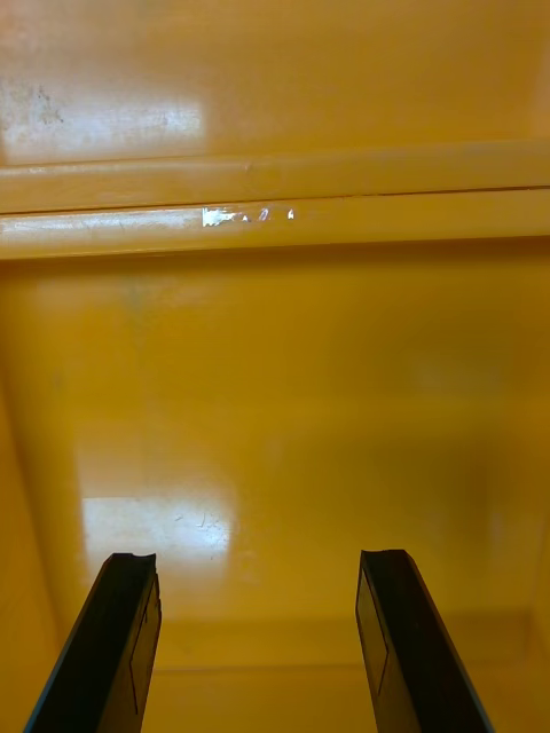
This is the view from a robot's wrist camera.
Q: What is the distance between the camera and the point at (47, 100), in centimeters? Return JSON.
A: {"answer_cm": 20.2}
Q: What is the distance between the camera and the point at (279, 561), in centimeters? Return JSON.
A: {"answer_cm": 26.5}
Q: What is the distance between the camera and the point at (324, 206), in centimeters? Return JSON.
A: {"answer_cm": 15.2}
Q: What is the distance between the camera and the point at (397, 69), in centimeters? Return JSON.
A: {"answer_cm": 19.6}
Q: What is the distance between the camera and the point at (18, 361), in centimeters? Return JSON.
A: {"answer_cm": 23.5}
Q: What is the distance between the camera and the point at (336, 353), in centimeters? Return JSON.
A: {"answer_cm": 23.0}
